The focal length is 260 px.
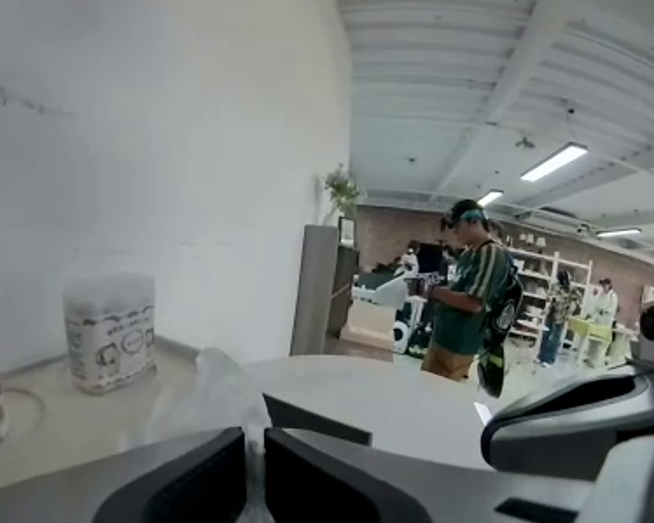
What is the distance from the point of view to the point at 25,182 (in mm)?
139

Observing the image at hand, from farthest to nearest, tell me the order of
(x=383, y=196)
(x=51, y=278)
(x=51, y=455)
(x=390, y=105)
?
(x=383, y=196) → (x=390, y=105) → (x=51, y=278) → (x=51, y=455)

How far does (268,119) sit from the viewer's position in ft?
2.038

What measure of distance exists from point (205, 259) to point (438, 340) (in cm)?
140.4

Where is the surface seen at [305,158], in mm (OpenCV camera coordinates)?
(-66, -365, 926)

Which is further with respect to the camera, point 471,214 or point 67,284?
point 471,214

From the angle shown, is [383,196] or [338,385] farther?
[383,196]

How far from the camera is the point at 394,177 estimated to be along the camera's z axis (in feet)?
14.094

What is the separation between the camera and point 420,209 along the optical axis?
172.38 inches

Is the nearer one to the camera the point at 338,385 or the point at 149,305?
the point at 149,305

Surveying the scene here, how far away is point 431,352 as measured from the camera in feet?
4.966

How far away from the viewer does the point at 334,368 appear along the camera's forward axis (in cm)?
46.9

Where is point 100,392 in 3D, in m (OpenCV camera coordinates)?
(-0.152, 0.088, 0.123)

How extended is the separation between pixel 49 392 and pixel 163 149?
12.95 inches

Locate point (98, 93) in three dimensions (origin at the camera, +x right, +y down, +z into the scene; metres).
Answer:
(-0.232, -0.200, 0.202)

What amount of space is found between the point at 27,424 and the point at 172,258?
302 mm

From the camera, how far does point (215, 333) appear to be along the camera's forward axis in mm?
484

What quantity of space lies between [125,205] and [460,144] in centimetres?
360.2

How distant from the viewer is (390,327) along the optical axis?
173.8 centimetres

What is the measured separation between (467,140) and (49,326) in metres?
3.596

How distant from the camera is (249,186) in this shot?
567 millimetres

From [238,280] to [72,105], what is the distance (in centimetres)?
44.2

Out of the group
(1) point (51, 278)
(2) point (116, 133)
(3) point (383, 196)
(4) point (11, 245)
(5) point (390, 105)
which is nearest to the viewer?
(4) point (11, 245)
